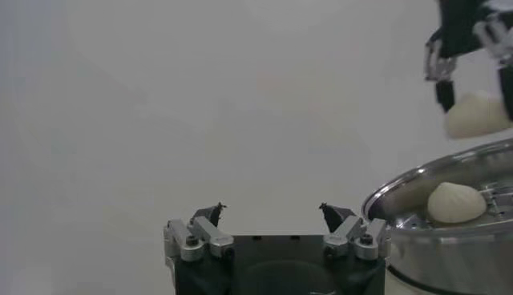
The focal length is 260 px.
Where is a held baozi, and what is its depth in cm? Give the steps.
Position in the image: (479, 114)
Edges: (471, 93), (480, 136)
Size in pixels = sqrt((480 - 471)^2 + (136 - 93)^2) = 44 px
Actual size ≈ 5.4 cm
Distance = focal length * actual size / size in pixels = 260 * 5.4 / 44 = 31.9 cm
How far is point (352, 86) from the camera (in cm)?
63.8
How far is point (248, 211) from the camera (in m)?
0.62
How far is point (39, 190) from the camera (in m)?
0.58
